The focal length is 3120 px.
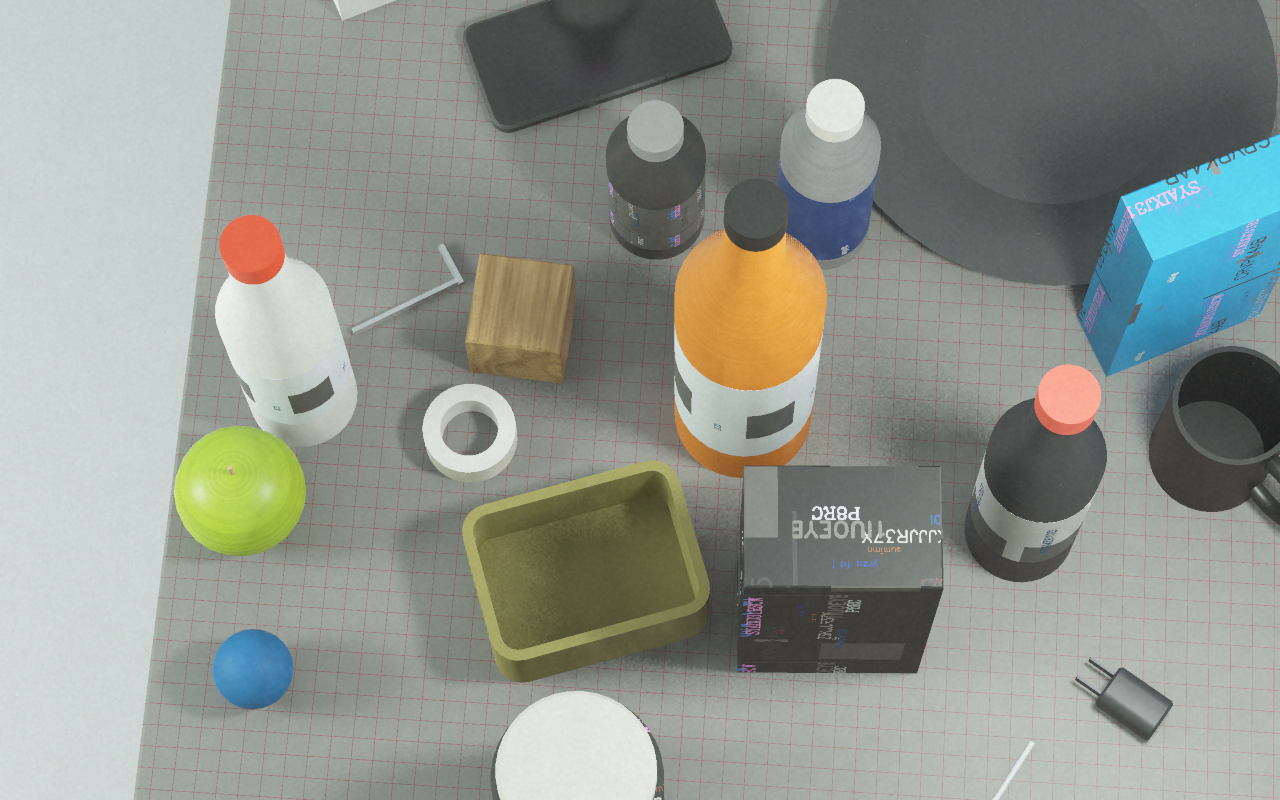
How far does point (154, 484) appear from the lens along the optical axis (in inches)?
100.09

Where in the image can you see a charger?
(1130, 701)

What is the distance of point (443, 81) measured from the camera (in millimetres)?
1796

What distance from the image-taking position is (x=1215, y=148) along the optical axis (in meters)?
1.764

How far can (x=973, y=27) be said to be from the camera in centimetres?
179.8

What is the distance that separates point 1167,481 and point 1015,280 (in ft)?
0.461

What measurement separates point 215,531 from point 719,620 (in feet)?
0.904

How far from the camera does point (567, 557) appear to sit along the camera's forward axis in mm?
1701

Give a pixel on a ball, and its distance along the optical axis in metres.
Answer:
(252, 669), 1.643 metres

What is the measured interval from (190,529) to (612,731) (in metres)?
0.278

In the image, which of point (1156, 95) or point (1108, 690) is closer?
point (1108, 690)

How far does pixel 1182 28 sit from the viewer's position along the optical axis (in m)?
1.793

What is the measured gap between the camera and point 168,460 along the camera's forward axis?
100.35 inches

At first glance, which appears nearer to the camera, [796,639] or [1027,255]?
[796,639]

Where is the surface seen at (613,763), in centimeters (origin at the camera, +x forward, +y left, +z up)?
(153.5, 1.3, -17.9)

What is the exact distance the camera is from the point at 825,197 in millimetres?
1655

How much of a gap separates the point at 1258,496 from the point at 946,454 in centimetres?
17.0

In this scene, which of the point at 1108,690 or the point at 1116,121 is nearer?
the point at 1108,690

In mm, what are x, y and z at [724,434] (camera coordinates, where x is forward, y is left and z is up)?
(1649, -45, -18)
